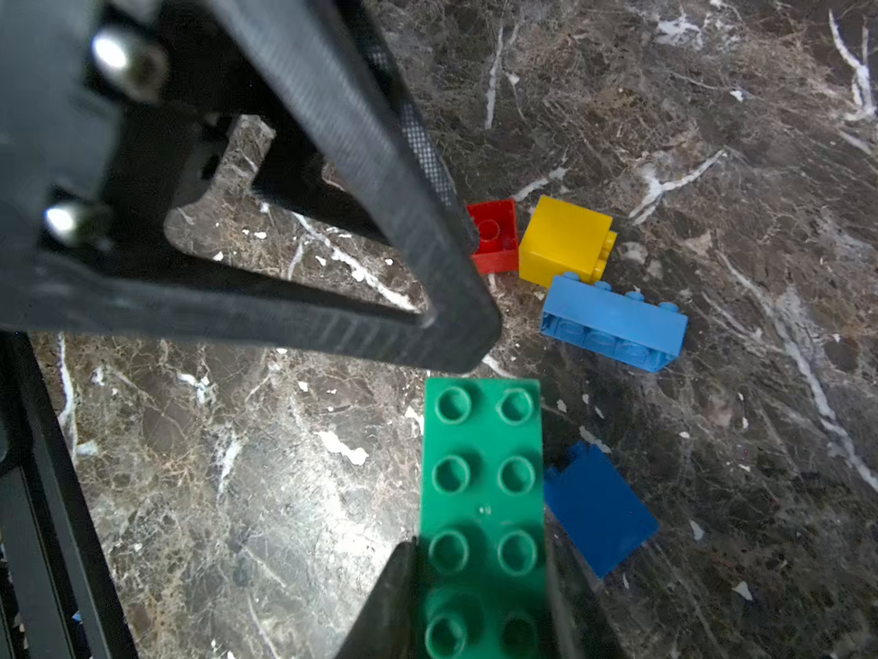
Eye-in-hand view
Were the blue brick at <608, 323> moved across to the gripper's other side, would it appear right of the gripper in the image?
no

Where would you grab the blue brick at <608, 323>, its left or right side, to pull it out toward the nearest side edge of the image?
right

